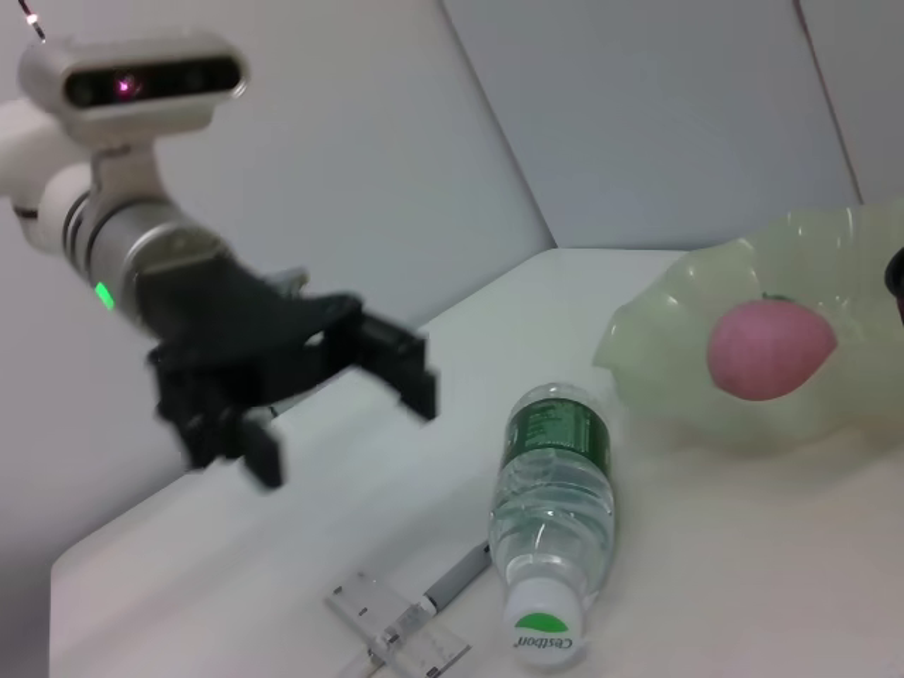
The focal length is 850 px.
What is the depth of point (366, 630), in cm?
44.2
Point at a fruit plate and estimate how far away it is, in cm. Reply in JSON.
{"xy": [824, 260], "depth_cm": 53.7}
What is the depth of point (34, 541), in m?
0.792
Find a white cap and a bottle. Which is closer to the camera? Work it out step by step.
White cap: at (544, 613), depth ≈ 34.1 cm
Bottle: at (554, 504), depth ≈ 38.6 cm
Comparison: 34.1 < 38.6
Closer to the camera: white cap
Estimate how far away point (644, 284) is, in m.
0.727
